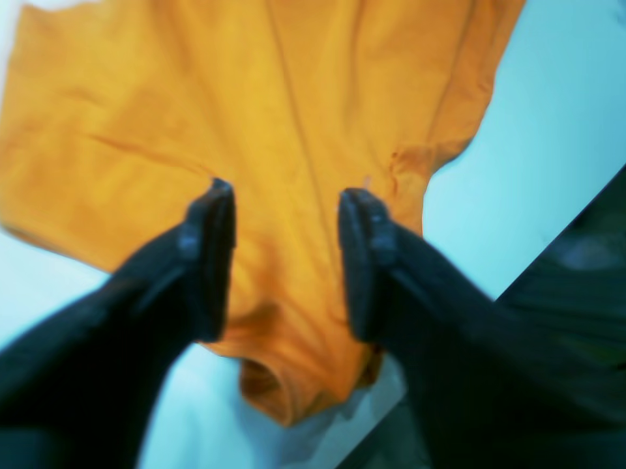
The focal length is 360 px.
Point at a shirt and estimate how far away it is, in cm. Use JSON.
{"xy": [257, 98], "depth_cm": 25.9}
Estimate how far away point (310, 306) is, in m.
0.249
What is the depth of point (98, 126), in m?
0.246
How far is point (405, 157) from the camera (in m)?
0.261
